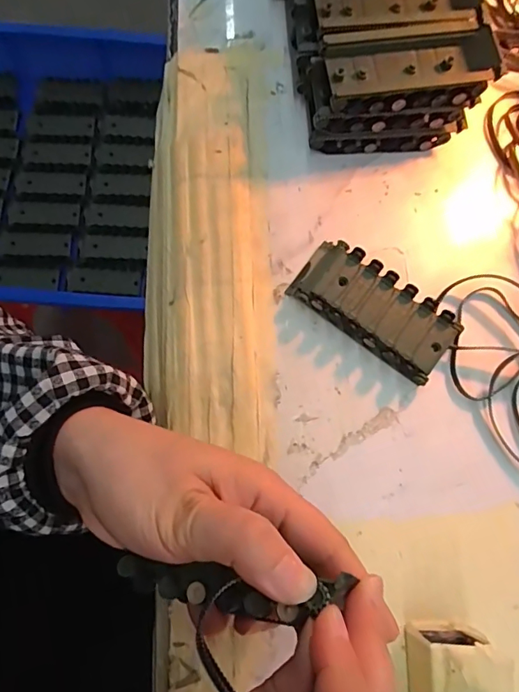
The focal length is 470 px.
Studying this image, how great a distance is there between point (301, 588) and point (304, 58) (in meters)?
0.302

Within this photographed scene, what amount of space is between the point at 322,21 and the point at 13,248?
0.460 m

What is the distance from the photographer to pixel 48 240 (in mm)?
597

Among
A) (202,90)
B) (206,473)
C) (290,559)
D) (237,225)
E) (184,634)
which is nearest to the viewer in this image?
(290,559)

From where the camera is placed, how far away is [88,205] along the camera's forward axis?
617 millimetres

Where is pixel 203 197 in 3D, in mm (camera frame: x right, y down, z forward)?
(-35, -93, 302)

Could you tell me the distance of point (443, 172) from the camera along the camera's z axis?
0.331 m

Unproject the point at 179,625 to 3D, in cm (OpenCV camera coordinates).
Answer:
(-4.2, 14.7, 23.7)

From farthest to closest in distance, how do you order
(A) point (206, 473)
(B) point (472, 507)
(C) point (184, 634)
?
(B) point (472, 507)
(C) point (184, 634)
(A) point (206, 473)

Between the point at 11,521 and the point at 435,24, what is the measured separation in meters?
0.363

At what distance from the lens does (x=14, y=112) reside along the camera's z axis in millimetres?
646

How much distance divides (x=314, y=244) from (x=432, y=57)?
0.127 meters

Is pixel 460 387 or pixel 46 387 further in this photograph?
pixel 460 387

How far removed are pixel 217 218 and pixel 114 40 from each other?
460mm

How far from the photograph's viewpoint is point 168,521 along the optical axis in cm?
17.1

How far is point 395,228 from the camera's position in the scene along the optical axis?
0.314 metres

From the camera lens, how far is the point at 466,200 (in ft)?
1.070

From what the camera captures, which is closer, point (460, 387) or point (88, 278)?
point (460, 387)

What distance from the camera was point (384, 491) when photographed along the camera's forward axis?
0.868 feet

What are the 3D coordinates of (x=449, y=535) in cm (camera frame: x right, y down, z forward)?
(10.4, 10.5, 25.9)

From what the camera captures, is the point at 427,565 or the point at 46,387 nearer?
the point at 46,387

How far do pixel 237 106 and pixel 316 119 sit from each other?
65mm

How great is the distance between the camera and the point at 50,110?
2.132ft
